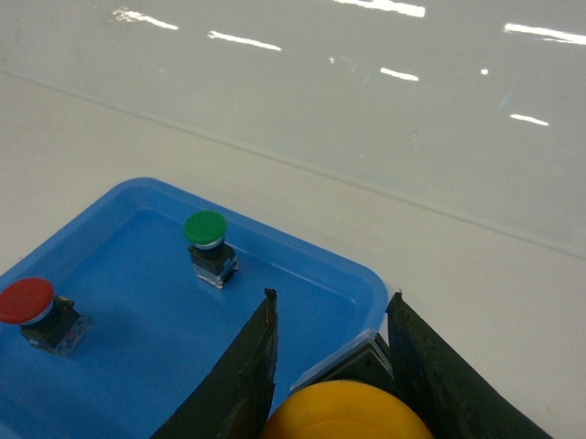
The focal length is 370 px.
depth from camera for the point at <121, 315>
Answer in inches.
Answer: Approx. 13.5 inches
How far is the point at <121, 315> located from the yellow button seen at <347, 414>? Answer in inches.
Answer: Approx. 12.9 inches
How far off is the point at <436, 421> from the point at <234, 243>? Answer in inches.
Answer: Approx. 13.1 inches
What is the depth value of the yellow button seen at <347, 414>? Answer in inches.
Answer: Approx. 2.7 inches
